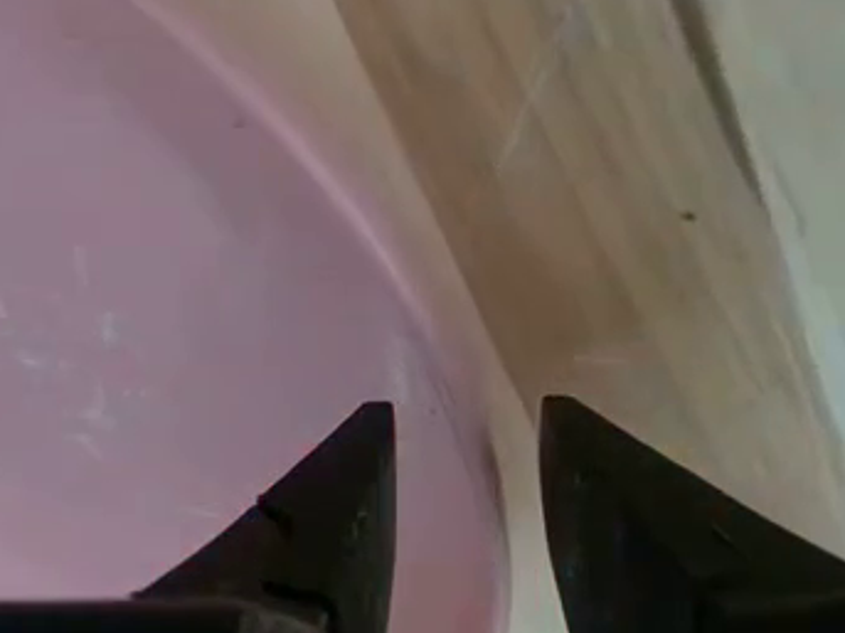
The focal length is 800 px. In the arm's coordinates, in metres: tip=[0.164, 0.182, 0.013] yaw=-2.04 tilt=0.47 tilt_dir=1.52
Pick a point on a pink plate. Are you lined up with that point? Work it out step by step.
Pink plate: at (8, 299)
Where the gripper would land: (515, 360)
Gap right in the image ≈ -0.096 m
Gap up in the image ≈ -0.007 m (as if seen from straight overhead; perspective puts the point's pixel above the landing spot)
Image right, in the arm's axes = (cos(yaw), sin(yaw)) = (cos(-2.04), sin(-2.04)) = (-0.452, -0.892)
Image up, in the arm's axes = (-sin(yaw), cos(yaw)) = (0.892, -0.452)
Move = gap right × image right + gap up × image up = -0.096 × (-0.452, -0.892) + (-0.007) × (0.892, -0.452) = (0.037, 0.089) m
New position = tip + move = (0.164, 0.182) + (0.037, 0.089) = (0.201, 0.271) m
Length of the move = √(0.037² + 0.089²) = 0.096 m
Lined up (within 0.02 m)? 0.096 ≥ 0.02, so no
